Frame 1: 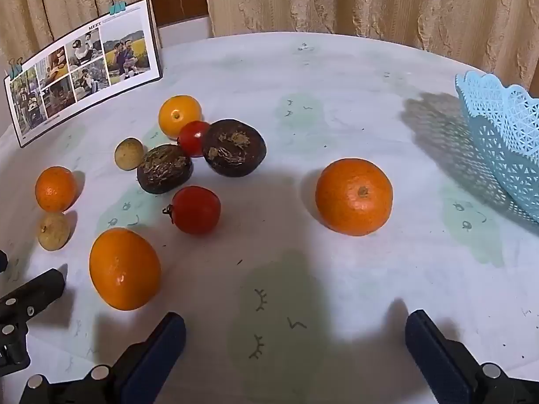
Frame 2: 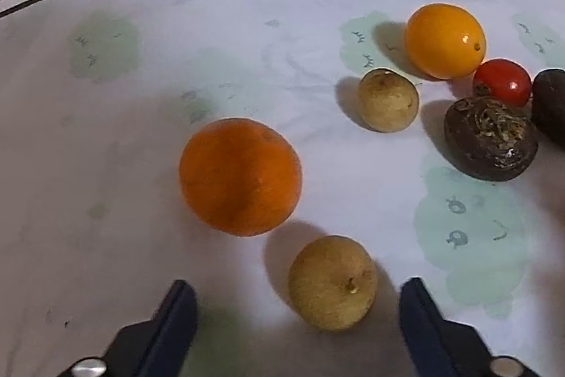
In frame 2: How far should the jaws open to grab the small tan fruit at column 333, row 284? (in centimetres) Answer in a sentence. The real-world width of the small tan fruit at column 333, row 284 is close to 2.6cm.
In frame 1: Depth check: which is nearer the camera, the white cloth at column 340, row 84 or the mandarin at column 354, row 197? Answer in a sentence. Of the white cloth at column 340, row 84 and the mandarin at column 354, row 197, the one in front from the camera's view is the mandarin.
